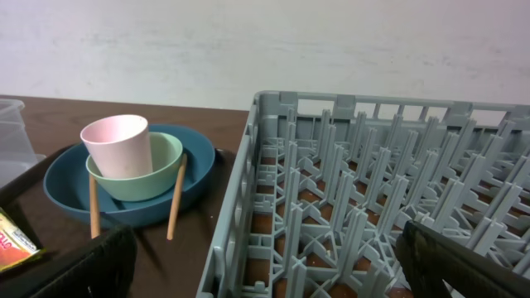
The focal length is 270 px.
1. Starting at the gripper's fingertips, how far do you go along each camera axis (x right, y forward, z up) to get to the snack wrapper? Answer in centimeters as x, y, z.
(-24.8, 17.7, -6.9)
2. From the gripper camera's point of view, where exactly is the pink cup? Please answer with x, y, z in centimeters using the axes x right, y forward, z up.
(-15.4, 30.2, 0.4)
